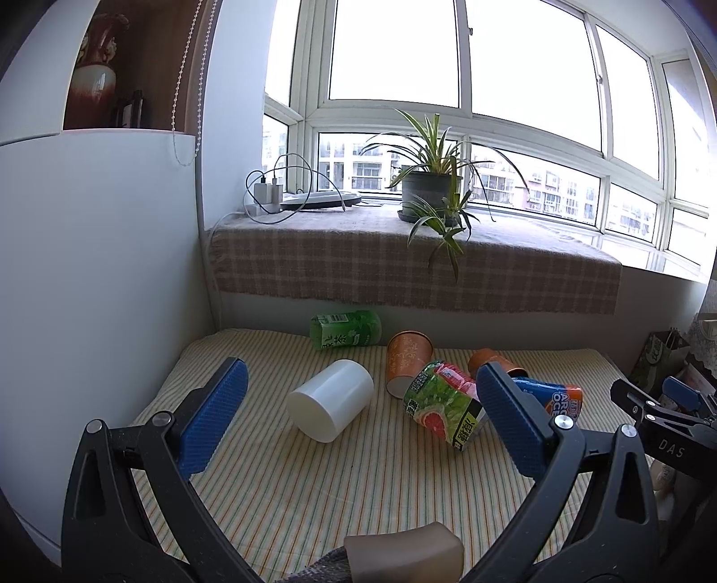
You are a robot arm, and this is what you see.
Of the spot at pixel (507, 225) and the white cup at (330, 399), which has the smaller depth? Should be the white cup at (330, 399).
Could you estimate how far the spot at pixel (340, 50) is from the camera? About 91.3 cm.
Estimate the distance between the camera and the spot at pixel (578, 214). Somewhere near 109.6 cm.
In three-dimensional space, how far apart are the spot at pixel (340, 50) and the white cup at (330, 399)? Just about 134.1 cm.
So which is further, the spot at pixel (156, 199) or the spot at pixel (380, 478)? The spot at pixel (156, 199).
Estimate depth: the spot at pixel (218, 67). It's roughly 38.8 cm from the lens.
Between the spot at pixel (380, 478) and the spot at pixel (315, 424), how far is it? About 9.5 cm, straight-line.
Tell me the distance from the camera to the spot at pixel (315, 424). Roughly 27.7 cm from the viewpoint.
